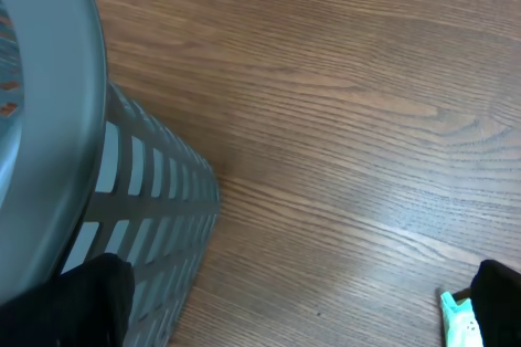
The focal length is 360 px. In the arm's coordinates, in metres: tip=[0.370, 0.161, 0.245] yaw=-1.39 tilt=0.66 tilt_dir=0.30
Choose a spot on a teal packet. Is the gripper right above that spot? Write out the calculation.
Teal packet: pixel (460, 323)
Spot straight below the gripper: (321, 236)
Offset right in the picture ≈ 0.117 m
Offset up in the picture ≈ -0.069 m
Picture right, in the arm's axes = (cos(yaw), sin(yaw)) = (cos(-1.39), sin(-1.39)) = (0.180, -0.984)
Picture up, in the arm's axes = (-sin(yaw), cos(yaw)) = (0.984, 0.180)
Move = offset right × picture right + offset up × picture up = 0.117 × (0.180, -0.984) + (-0.069) × (0.984, 0.180) = (-0.047, -0.128) m
Target = tip + move = (0.370, 0.161) + (-0.047, -0.128) = (0.323, 0.033) m
Length of the move = √((-0.047)² + (-0.128)²) = 0.136 m
Lined up (within 0.02 m)? 0.136 ≥ 0.02, so no
